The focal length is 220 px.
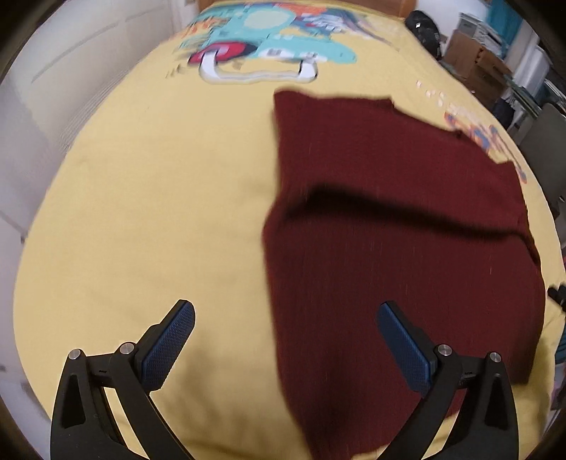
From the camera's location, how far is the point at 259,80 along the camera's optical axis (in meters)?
0.350

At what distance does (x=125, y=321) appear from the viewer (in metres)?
0.169

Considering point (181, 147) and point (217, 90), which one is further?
point (217, 90)

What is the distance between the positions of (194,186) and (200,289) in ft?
0.402

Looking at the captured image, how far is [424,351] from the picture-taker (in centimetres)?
6.3

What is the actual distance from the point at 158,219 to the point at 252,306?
0.473 feet

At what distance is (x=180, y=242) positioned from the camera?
210mm

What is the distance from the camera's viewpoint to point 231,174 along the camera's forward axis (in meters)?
0.248

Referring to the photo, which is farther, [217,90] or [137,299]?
[217,90]

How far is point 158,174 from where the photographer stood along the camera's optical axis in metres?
0.244

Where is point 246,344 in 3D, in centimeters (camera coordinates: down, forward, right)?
(9.4, 17.6, -3.4)

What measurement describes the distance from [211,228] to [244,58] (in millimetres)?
480

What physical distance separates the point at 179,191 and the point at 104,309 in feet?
0.546

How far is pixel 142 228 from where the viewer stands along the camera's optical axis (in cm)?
21.3

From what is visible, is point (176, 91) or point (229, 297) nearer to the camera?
point (229, 297)

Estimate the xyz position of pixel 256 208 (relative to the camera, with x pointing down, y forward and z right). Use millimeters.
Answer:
(-33, 229, -30)

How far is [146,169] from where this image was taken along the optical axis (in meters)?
0.248

